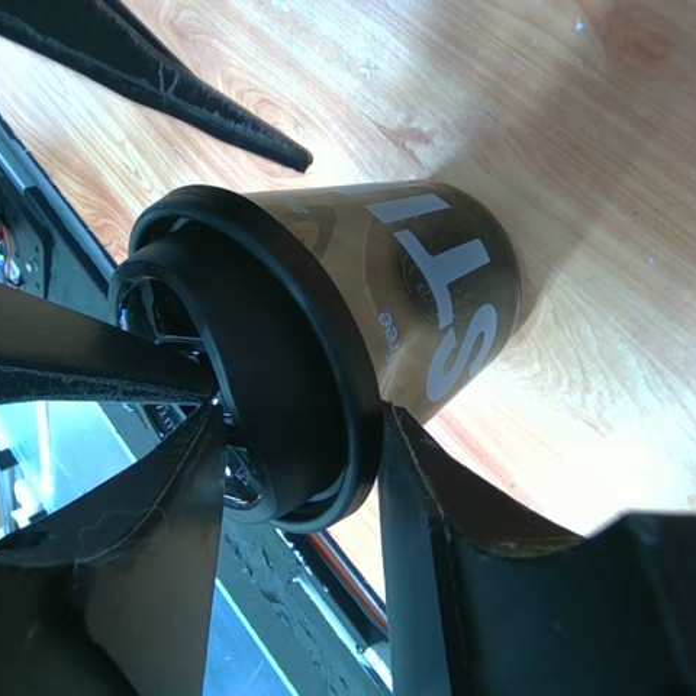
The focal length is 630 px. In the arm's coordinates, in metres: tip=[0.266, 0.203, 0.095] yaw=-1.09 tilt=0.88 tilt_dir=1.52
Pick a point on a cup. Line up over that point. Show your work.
Cup: pixel (435, 282)
Where the gripper would land: (297, 417)
Gap right in the picture ≈ 0.000 m
Gap up in the picture ≈ 0.019 m
Picture right, in the arm's axes = (cos(yaw), sin(yaw)) = (cos(-1.09), sin(-1.09)) = (0.462, -0.887)
Picture up, in the arm's axes = (-sin(yaw), cos(yaw)) = (0.887, 0.462)
Move = gap right · picture right + gap up · picture up = 0.000 · (0.462, -0.887) + 0.019 · (0.887, 0.462) = (0.017, 0.009) m
Goal = tip + move = (0.266, 0.203) + (0.017, 0.009) = (0.283, 0.212) m
Length of the move = √(0.017² + 0.009²) = 0.019 m
Lined up before the move (within 0.02 m)? 0.019 < 0.02, so yes
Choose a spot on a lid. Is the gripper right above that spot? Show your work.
Lid: pixel (270, 340)
Where the gripper would land: (297, 417)
Gap right in the picture ≈ -0.002 m
Gap up in the picture ≈ 0.022 m
Picture right, in the arm's axes = (cos(yaw), sin(yaw)) = (cos(-1.09), sin(-1.09)) = (0.462, -0.887)
Picture up, in the arm's axes = (-sin(yaw), cos(yaw)) = (0.887, 0.462)
Move = gap right · picture right + gap up · picture up = -0.002 · (0.462, -0.887) + 0.022 · (0.887, 0.462) = (0.019, 0.012) m
Goal = tip + move = (0.266, 0.203) + (0.019, 0.012) = (0.285, 0.215) m
Length of the move = √(0.019² + 0.012²) = 0.022 m
Lined up (within 0.02 m)? 0.022 ≥ 0.02, so no
